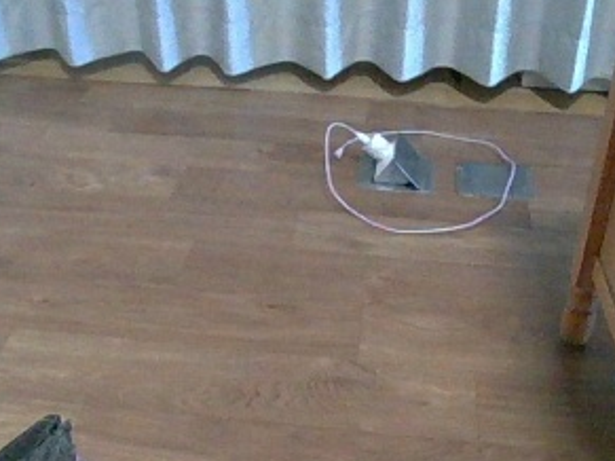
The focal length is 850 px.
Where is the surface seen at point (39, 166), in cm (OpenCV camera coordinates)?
(-44.1, -10.5, 141.3)

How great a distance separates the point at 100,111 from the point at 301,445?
95.0cm

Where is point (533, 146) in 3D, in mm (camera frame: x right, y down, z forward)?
(408, -149, 1516)

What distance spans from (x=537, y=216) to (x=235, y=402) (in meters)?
0.614

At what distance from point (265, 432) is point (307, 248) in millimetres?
375

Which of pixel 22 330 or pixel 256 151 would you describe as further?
pixel 256 151

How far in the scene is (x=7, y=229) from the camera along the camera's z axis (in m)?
1.233

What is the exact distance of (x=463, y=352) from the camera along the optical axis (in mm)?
998

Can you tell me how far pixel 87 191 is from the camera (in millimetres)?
1335

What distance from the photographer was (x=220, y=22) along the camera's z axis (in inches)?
66.04

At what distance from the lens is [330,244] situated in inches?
47.53

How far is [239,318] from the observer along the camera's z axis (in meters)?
1.052

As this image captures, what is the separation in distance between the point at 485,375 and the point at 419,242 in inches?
11.80

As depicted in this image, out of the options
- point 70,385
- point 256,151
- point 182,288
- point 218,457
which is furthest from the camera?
point 256,151

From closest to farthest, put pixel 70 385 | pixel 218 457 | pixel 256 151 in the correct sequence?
pixel 218 457 < pixel 70 385 < pixel 256 151

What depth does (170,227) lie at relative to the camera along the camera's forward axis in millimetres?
1242

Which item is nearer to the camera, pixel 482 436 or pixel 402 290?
pixel 482 436

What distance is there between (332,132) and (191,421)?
77.5 cm

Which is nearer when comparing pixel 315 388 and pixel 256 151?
pixel 315 388

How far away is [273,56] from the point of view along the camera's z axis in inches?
67.42

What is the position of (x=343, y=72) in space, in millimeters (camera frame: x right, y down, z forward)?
(76, -326, 1778)

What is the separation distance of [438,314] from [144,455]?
41.5 centimetres

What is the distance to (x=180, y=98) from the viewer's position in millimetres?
1671
